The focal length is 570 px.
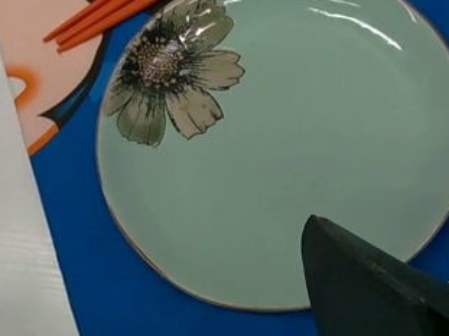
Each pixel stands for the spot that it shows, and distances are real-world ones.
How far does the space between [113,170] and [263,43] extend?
0.115 metres

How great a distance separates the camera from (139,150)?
0.330 metres

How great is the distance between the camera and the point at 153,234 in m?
0.310

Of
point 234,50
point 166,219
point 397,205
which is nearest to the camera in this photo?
point 397,205

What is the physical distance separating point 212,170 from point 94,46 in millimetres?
122

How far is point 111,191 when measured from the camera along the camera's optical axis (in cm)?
31.7

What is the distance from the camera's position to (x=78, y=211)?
13.14 inches

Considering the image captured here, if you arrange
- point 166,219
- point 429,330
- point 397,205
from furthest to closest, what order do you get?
1. point 166,219
2. point 397,205
3. point 429,330

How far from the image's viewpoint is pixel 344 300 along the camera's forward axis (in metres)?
0.116

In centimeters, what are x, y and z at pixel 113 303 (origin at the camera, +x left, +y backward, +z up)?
(6.2, -31.5, -7.6)

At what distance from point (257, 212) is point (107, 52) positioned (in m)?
0.146

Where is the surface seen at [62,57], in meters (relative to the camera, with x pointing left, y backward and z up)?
(0.108, -0.371, 0.074)

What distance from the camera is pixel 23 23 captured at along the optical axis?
0.382m

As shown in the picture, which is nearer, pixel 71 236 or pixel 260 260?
pixel 260 260

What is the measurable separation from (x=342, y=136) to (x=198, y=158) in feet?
0.261

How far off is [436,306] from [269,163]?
0.762ft

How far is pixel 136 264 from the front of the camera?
0.319 metres

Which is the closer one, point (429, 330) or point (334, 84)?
point (429, 330)

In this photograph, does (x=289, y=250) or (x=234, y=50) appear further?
(x=234, y=50)

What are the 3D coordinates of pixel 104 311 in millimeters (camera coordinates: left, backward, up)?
(67, -314, -80)

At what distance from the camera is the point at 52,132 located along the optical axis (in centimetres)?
35.2

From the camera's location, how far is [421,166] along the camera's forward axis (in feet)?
0.977

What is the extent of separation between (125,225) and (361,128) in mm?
137
